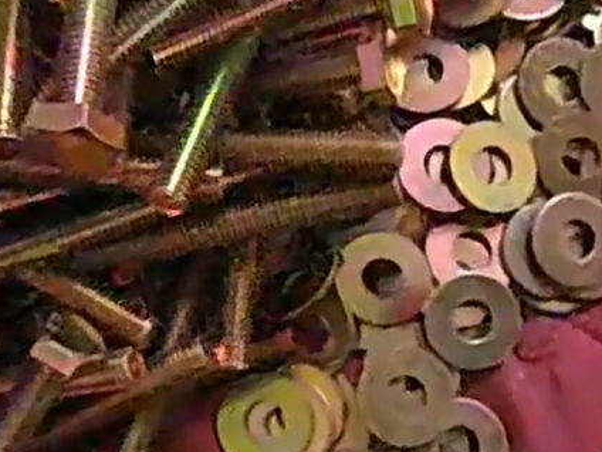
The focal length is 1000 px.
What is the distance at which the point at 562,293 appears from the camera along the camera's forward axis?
260 mm

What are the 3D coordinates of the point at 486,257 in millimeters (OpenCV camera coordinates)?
(49, 8, 263)

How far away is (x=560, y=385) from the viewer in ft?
0.844

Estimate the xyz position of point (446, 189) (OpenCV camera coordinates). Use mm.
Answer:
(38, -9, 259)

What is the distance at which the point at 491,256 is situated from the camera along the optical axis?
0.863ft

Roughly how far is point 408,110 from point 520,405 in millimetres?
82

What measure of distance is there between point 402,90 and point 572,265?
0.209ft

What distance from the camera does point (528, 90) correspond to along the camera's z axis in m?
0.270

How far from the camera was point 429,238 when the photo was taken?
0.853ft

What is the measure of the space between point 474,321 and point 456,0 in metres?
0.086

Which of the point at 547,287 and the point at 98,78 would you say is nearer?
the point at 98,78

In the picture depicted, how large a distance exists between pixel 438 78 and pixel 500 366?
0.077 meters

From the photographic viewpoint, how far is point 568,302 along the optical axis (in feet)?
0.855

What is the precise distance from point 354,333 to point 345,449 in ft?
0.098

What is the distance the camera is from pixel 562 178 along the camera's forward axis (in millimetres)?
266

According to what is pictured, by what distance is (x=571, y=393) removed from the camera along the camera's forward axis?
0.841 ft

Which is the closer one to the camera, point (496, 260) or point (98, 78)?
point (98, 78)

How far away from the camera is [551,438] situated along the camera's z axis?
253 millimetres

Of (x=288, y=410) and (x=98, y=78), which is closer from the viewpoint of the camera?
(x=98, y=78)

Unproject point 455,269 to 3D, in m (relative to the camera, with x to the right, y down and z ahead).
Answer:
(0.040, 0.011, 0.259)

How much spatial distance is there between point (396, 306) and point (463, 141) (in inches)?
1.81
